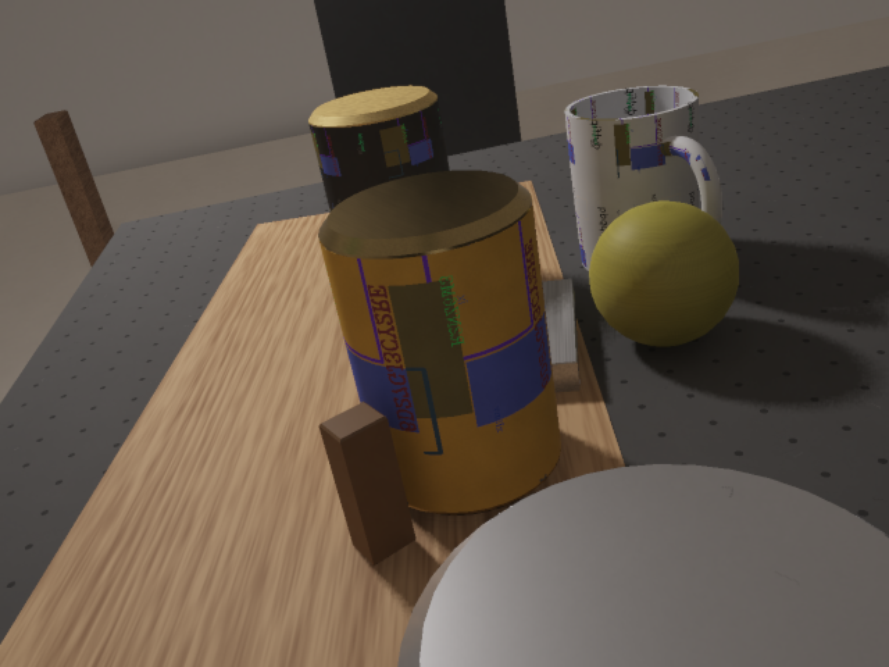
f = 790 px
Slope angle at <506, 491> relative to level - 90°
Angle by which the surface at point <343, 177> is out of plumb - 0°
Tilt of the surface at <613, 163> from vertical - 1°
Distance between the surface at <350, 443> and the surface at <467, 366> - 5 centimeters
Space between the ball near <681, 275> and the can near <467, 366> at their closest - 5 centimeters
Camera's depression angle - 27°
